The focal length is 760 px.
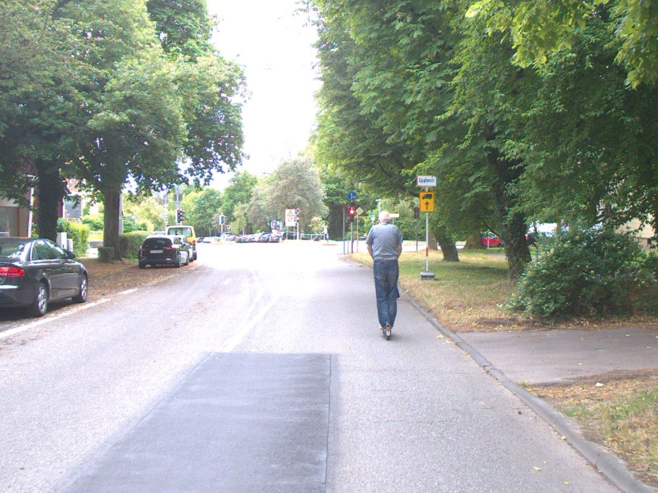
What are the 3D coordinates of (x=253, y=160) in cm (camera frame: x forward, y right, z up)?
(3722, -373, 404)

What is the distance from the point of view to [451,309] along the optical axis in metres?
14.9

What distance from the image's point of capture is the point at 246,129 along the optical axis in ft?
110

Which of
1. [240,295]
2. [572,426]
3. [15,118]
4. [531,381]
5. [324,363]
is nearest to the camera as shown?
[572,426]

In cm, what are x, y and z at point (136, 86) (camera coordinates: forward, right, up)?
(2169, -549, 436)

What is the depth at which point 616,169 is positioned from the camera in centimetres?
1283

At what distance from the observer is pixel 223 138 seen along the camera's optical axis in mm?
34478

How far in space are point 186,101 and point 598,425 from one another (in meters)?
20.3

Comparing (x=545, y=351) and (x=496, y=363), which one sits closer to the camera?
(x=496, y=363)

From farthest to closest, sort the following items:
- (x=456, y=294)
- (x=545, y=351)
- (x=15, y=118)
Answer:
(x=15, y=118), (x=456, y=294), (x=545, y=351)

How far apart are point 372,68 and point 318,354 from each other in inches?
412

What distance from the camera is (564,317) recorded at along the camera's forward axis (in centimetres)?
1216

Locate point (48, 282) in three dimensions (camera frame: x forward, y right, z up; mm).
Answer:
(14480, -5328, -646)

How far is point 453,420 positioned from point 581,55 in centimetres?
762

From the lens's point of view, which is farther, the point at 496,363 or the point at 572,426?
the point at 496,363

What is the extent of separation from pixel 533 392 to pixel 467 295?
883cm

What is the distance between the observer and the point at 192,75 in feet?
75.4

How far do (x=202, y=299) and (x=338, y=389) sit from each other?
35.3ft

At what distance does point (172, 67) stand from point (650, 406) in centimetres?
1770

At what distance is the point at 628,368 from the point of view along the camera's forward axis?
8532mm

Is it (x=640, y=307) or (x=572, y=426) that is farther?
(x=640, y=307)

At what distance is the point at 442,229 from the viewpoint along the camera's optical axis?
28241 mm

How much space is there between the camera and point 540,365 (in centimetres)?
897
